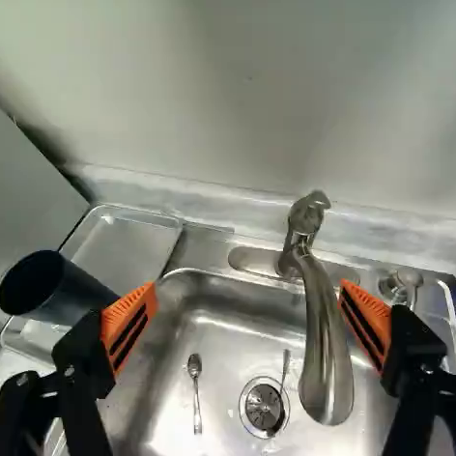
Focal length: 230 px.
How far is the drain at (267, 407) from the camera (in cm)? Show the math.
Actual size ≈ 11.1 cm
Edge pixels: (240, 407), (289, 407)
Apparent size = 289 - 240 = 49 px
Distance = focal length * actual size / apparent size = 230 * 11.1 / 49 = 52.1 cm
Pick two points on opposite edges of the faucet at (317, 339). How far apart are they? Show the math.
Actual size ≈ 23.9 cm
Edge pixels: (299, 200), (328, 424)
Apparent size = sqrt((328 - 299)^2 + (424 - 200)^2) = 226 px
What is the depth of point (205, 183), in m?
0.47
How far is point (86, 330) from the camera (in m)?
0.12
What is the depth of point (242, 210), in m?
0.48
